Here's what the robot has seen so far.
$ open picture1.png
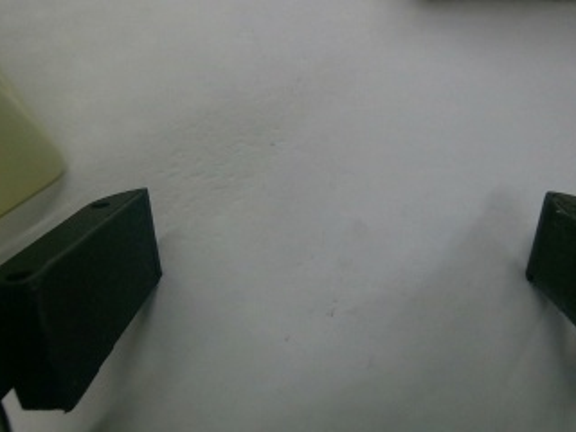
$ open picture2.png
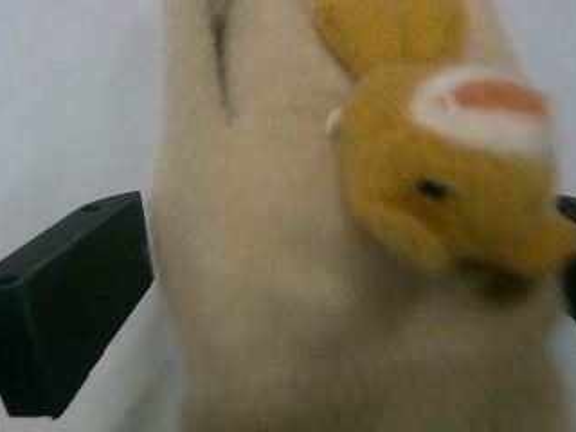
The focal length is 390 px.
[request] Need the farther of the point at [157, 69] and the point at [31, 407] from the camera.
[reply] the point at [157, 69]
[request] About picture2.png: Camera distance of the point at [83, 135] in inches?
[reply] around 5.1 inches
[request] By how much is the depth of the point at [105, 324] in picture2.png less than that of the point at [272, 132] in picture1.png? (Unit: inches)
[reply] 1.6 inches
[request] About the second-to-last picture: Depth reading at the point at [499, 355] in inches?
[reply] around 3.4 inches
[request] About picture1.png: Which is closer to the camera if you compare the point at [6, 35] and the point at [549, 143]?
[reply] the point at [549, 143]
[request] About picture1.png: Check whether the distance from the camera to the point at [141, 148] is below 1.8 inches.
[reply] nope
